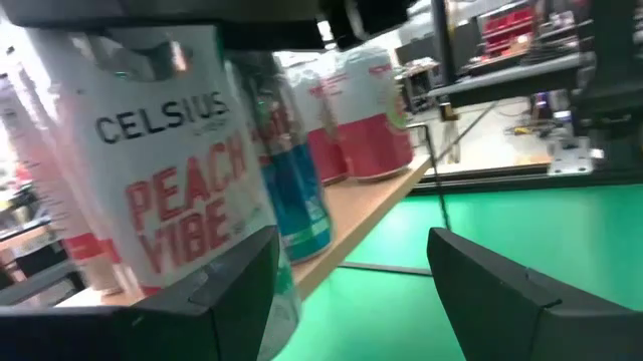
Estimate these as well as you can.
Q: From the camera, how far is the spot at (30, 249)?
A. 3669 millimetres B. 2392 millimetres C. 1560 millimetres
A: B
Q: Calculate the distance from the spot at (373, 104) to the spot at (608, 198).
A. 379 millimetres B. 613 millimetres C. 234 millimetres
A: A
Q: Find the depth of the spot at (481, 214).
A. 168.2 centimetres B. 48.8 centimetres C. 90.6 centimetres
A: B
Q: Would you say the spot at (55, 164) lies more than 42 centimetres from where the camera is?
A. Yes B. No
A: B
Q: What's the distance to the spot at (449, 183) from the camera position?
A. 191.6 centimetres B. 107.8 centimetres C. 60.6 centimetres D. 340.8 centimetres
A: C
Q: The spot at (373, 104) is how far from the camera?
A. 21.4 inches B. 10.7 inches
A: B
